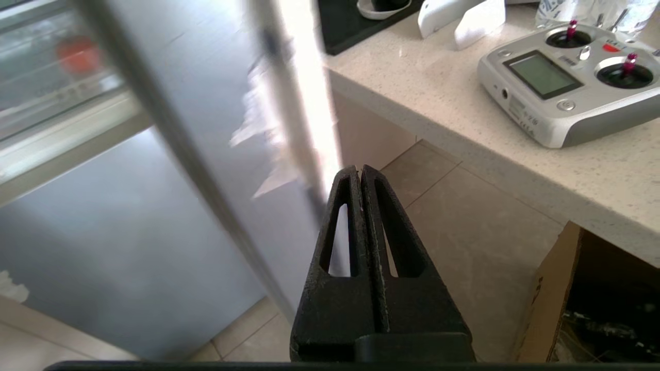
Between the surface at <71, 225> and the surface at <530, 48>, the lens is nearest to the surface at <530, 48>.
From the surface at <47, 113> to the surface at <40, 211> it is 18 cm.
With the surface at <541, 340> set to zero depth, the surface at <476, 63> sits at -22 cm.
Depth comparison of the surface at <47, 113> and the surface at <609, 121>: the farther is the surface at <47, 113>.
